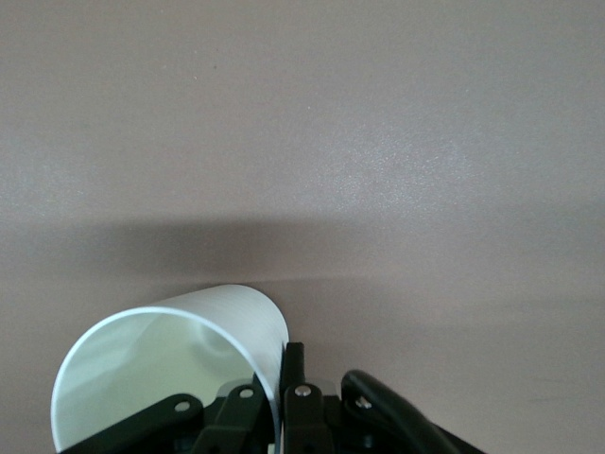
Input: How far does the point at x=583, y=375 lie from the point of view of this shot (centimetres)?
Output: About 19.5 centimetres.
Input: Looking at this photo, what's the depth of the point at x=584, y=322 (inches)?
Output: About 7.6 inches.
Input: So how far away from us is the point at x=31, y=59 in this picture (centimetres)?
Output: About 18.8 centimetres.
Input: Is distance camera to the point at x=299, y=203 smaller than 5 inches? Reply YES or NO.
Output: NO.
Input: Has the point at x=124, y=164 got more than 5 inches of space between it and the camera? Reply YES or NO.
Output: YES.
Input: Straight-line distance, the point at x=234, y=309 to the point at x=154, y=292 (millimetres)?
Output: About 75 millimetres.
